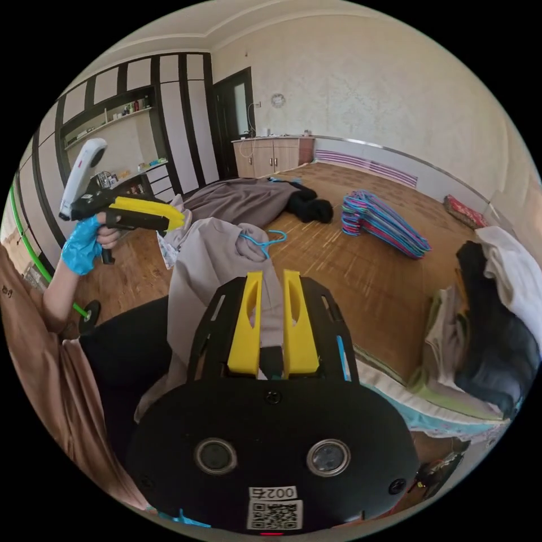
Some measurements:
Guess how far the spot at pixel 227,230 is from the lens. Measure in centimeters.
50.6 cm
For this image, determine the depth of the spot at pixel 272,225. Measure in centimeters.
64.0 cm
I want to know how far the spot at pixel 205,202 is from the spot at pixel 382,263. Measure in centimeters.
88.7 cm
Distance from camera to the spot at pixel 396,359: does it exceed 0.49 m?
No
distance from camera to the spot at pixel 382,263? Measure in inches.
18.7 in
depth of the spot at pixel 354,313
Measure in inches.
13.9 in
